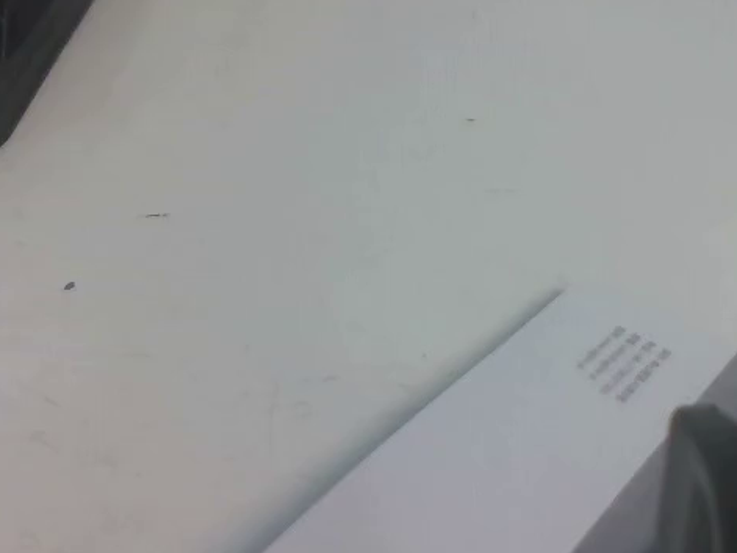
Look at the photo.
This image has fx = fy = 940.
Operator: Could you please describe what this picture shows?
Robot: A white, slightly marked surface is seen close up, with a white item bearing a small block of blurry grey print at the lower right and dark objects at the top-left and bottom-right edges.
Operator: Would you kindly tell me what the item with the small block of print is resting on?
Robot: It is resting on a white surface with a few dark marks.
Operator: As seen in the photo, which lies farther from the camera: the point at (595, 356) or the white printed sheet at (478, 534)? Use a full sentence.
Robot: In this photo, of the point at (595, 356) and the white printed sheet at (478, 534), the more distant one is the point at (595, 356).
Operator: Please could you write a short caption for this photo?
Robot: A white item with a small block of grey print lies on a scuffed white surface.
